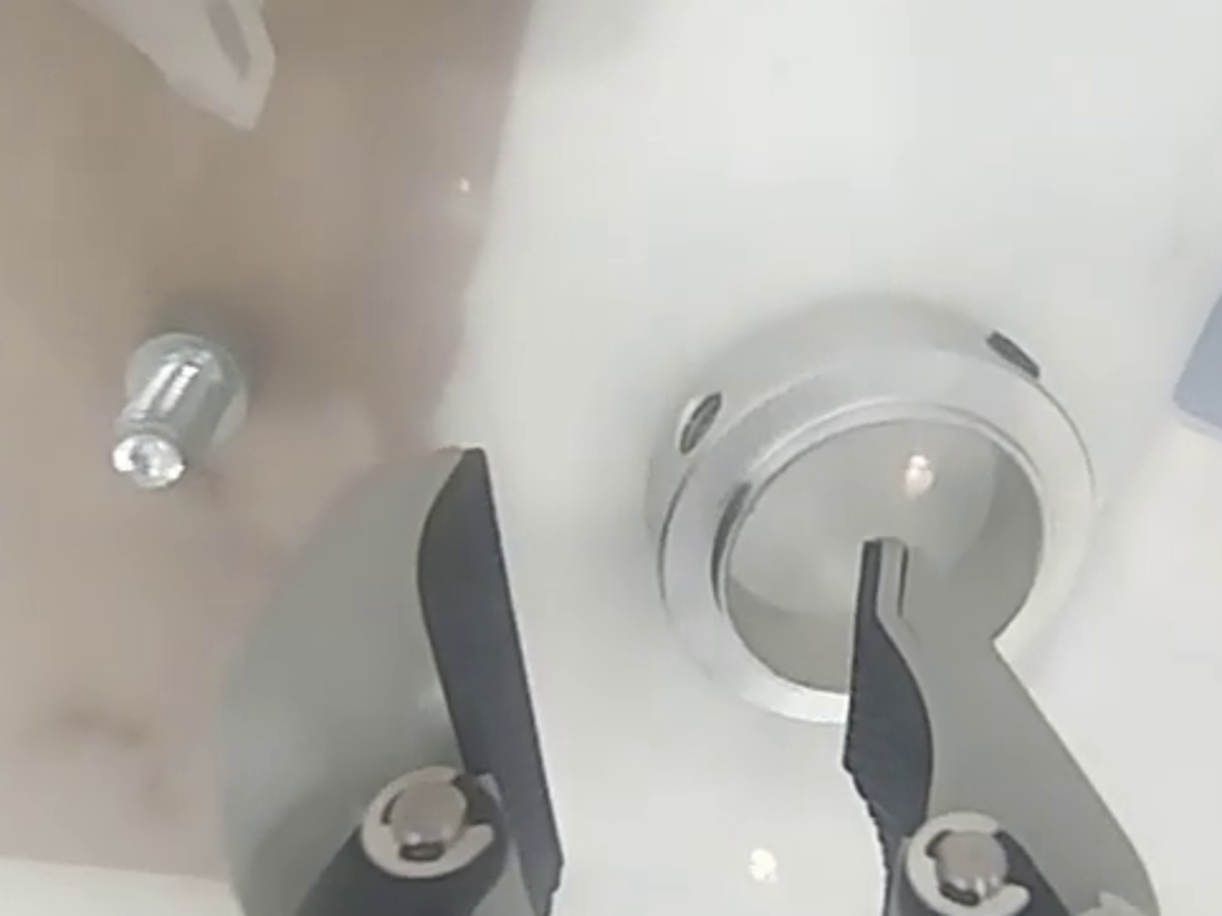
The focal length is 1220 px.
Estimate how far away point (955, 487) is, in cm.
14.0
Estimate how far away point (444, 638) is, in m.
0.10
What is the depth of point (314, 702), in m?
0.10
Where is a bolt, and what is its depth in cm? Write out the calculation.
Pixel: (191, 390)
Endpoints: (113, 460), (223, 349)
Span in the image = √((223 - 113)² + (460 - 349)²) = 156 px
Physical span ≈ 1.6 cm
Distance from the camera = focal length × physical span / span in the image = 1220 × 1.6 / 156 = 12.5 cm
